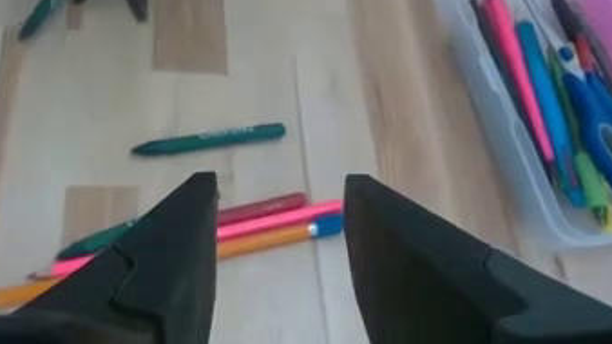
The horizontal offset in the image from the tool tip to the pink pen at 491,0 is 18 cm right.
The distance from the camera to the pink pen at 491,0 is 42 cm.
